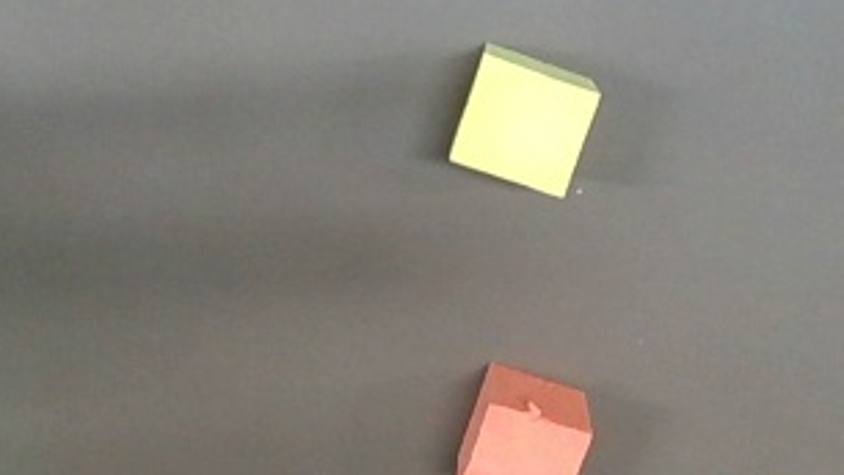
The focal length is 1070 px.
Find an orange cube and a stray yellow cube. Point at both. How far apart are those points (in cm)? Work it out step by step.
Orange cube: at (528, 440), depth: about 57.4 cm
Stray yellow cube: at (528, 120), depth: about 54.5 cm
Gap across the image: about 17.3 cm
Depth gap = 57.4 - 54.5 = 2.9 cm
Total distance = sqrt(gap across the image^2 + depth gap^2) = sqrt(17.3^2 + 2.9^2) = 17.5 cm
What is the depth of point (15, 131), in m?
0.615
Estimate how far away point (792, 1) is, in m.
0.589
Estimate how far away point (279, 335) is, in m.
0.631
